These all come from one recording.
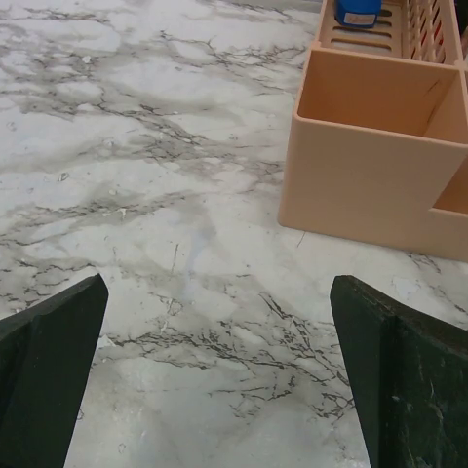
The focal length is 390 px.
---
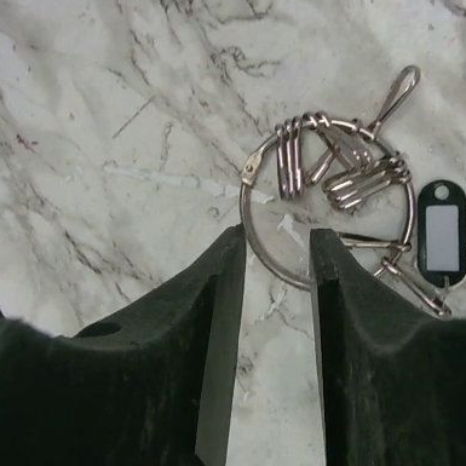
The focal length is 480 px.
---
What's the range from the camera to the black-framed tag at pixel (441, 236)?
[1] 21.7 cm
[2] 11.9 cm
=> [1]
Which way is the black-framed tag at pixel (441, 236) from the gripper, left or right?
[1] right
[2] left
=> [1]
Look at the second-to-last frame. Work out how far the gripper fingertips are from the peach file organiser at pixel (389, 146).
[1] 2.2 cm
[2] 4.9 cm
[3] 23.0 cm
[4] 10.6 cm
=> [4]
